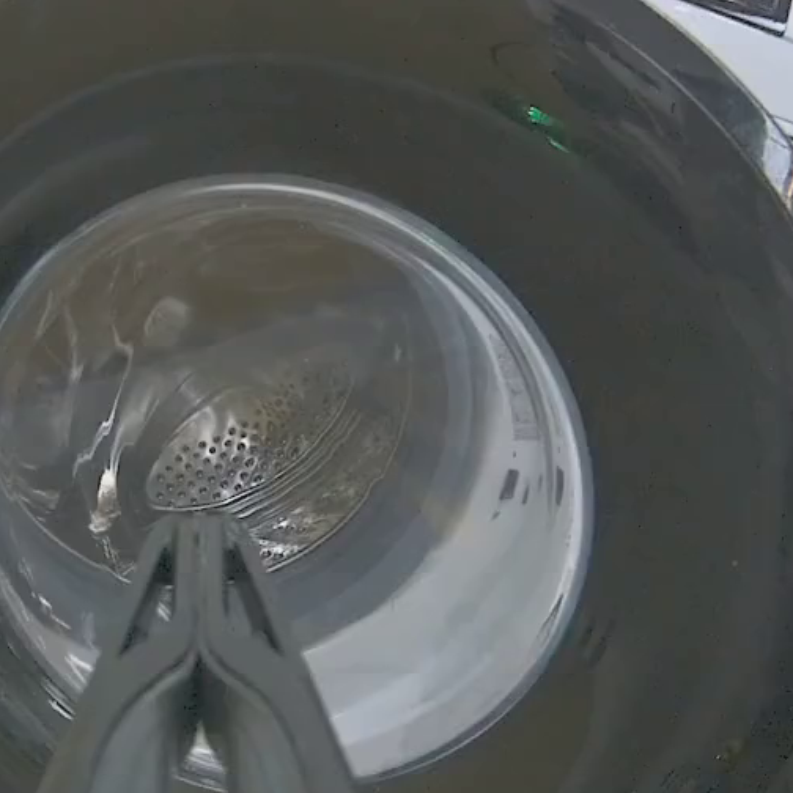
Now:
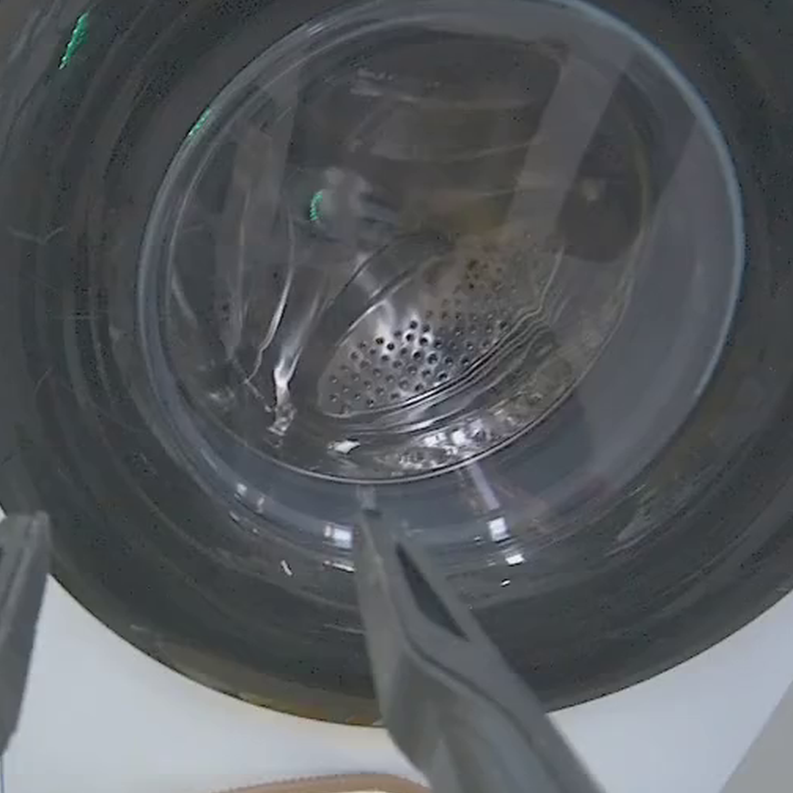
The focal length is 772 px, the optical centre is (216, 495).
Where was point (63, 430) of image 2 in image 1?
out of view
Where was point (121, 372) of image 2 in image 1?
out of view
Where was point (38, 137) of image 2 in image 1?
out of view
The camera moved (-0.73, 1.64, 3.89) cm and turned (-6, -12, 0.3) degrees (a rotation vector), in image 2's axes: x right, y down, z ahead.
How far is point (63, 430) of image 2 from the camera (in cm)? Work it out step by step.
Match in image 1: out of view, so can't triangulate
Estimated depth: about 41.7 cm
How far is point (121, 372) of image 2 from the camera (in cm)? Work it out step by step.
Match in image 1: out of view, so can't triangulate
Estimated depth: about 42.8 cm
